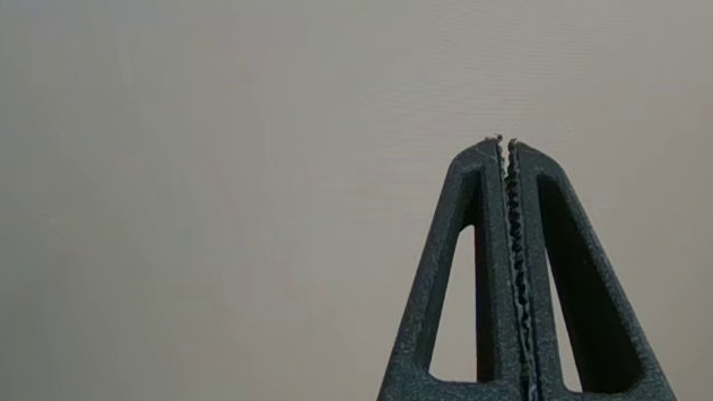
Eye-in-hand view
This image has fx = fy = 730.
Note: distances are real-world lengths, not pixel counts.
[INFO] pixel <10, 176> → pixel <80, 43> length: 0.134 m
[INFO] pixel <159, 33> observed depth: 0.495 m
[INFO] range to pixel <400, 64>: 0.502 m
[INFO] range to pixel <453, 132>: 0.533 m
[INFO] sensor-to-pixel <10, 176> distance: 0.569 m
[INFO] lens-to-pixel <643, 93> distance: 0.509 m
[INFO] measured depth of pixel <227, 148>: 0.549 m
